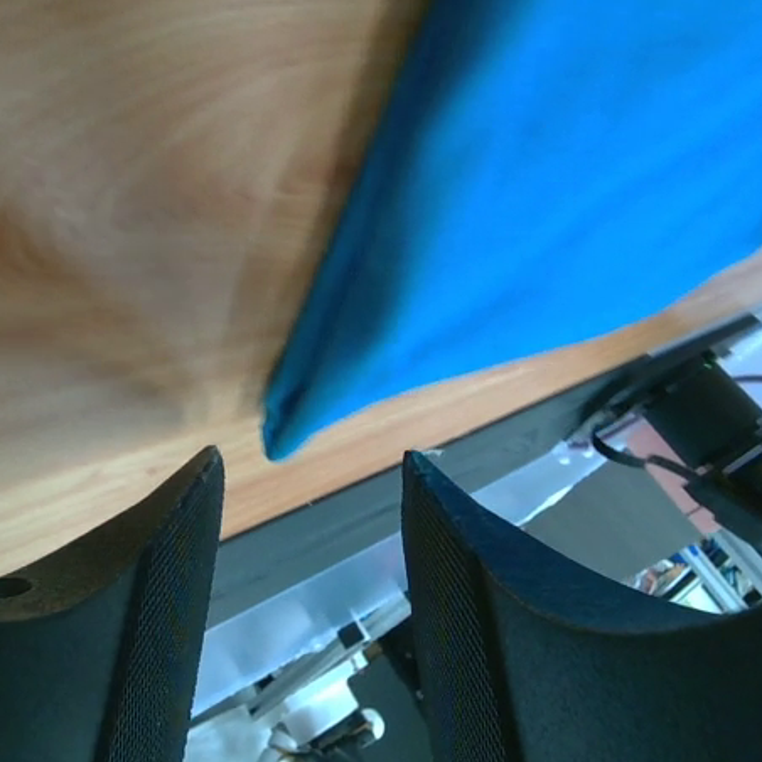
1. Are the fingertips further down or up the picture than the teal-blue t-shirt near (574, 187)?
Down.
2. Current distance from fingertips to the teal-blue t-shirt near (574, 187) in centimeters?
8.0 cm.
